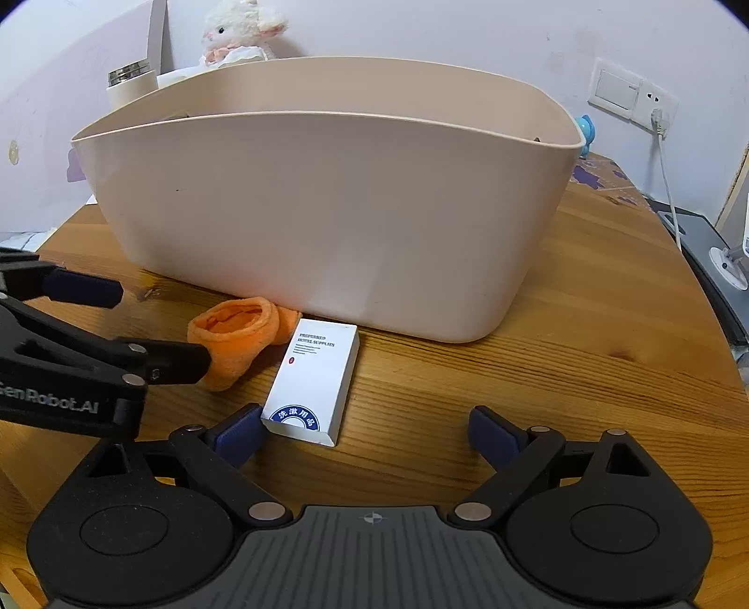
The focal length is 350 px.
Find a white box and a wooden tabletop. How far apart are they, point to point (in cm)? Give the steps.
White box: pixel (313, 382), depth ≈ 15.3 cm
Wooden tabletop: pixel (585, 356), depth ≈ 18.4 cm
Offset across the image ≈ 15.5 cm
Depth offset = 18.4 − 15.3 = 3.1 cm
Straight-line distance = √(offset across the image² + depth offset²) = √(15.5² + 3.1²) = 15.8 cm
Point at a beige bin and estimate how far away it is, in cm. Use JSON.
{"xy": [327, 211], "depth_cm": 12.6}
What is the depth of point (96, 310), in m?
0.198
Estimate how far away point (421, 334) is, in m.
0.174
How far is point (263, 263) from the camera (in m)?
0.160
